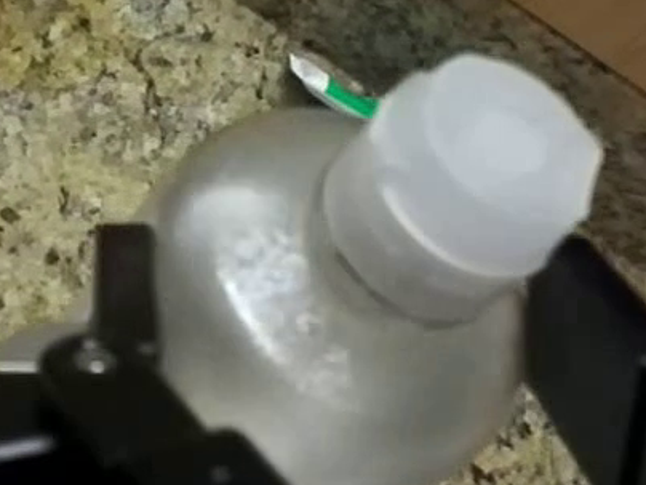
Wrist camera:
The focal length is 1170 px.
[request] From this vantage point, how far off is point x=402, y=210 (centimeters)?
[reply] 14.5 cm
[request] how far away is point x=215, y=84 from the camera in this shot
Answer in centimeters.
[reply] 47.9 cm
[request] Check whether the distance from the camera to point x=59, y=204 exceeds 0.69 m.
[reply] no
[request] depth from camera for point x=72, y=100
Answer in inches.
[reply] 17.3 in
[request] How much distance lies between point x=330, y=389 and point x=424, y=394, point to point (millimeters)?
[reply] 14 mm
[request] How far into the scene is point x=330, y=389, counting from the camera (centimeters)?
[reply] 15.4 cm
